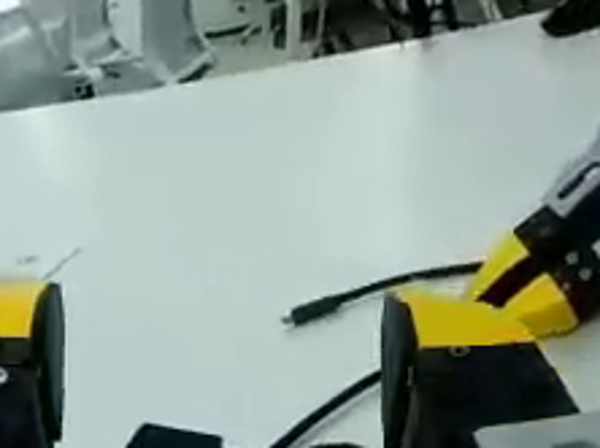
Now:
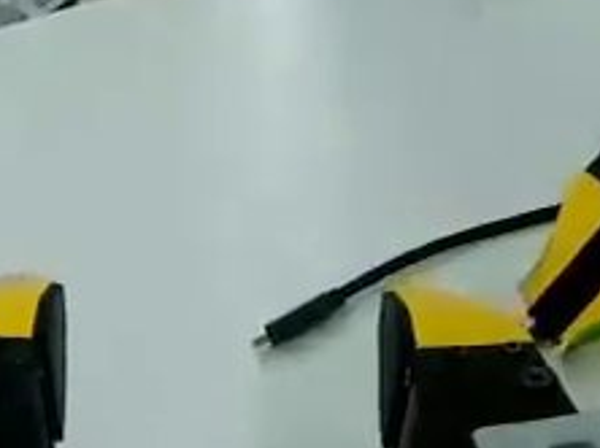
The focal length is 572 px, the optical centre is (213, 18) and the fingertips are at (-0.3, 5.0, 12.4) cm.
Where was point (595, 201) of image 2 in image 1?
[510, 254]
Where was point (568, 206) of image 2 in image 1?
[493, 257]
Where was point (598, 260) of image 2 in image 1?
[499, 296]
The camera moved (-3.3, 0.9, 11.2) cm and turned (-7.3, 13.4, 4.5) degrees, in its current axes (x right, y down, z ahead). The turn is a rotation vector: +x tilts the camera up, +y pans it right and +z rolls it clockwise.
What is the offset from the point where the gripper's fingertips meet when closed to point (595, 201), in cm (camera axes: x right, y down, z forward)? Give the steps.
In image 1: (510, 254)
Lens distortion: significant, but it mostly cancels in the depth
With the camera's turn undone = (510, 254) rotated by (7.3, -13.4, -4.5) degrees = (361, 140)
Shift in x = 361 - 595 = -234 px
Pixels from centre = 361 - 213 = 148 px
Depth = (focal length * move right - pixels from centre * move ahead) / shift = (572 * (-3.3) - 148 * 11.2) / (-234) = (-1887.6 - 1657.6) / (-234) = -3545.2 / (-234) = 15.2 cm
Right of the camera ~ 12.7 cm
Down from the camera ~ 6.1 cm
Offset = (right, down, depth) - fingertips = (12.7, 6.1, 15.2) - (-0.3, 5.0, 12.4) = (13.0, 1.1, 2.8) cm
Between the fingers? no
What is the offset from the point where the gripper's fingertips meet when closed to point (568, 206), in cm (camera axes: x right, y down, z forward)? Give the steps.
In image 1: (493, 257)
Lens distortion: significant, but it mostly cancels in the depth
With the camera's turn undone = (493, 257) rotated by (7.3, -13.4, -4.5) degrees = (347, 145)
Shift in x = 347 - 568 = -221 px
Pixels from centre = 347 - 213 = 134 px
Depth = (focal length * move right - pixels from centre * move ahead) / shift = (572 * (-3.3) - 134 * 11.2) / (-221) = (-1887.6 - 1500.8) / (-221) = -3388.4 / (-221) = 15.3 cm
Right of the camera ~ 11.6 cm
Down from the camera ~ 6.1 cm
Offset = (right, down, depth) - fingertips = (11.6, 6.1, 15.3) - (-0.3, 5.0, 12.4) = (11.9, 1.1, 2.9) cm
Between the fingers? no
